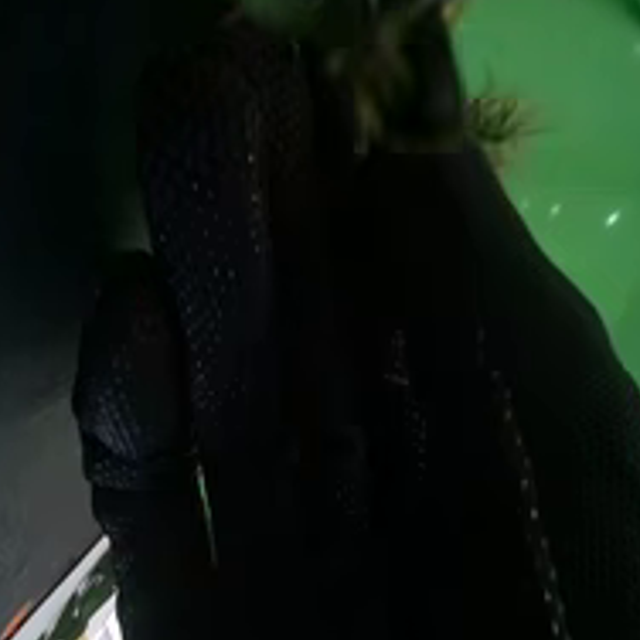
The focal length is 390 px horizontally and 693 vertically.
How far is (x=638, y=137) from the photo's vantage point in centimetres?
97.0

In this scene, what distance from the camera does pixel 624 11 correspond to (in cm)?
92.7

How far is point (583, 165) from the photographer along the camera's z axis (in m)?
0.977

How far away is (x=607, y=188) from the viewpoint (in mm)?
985

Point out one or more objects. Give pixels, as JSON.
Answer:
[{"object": "spiky green tuft", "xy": [498, 117]}]

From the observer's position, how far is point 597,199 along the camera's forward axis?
987mm

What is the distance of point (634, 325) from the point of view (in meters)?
1.014
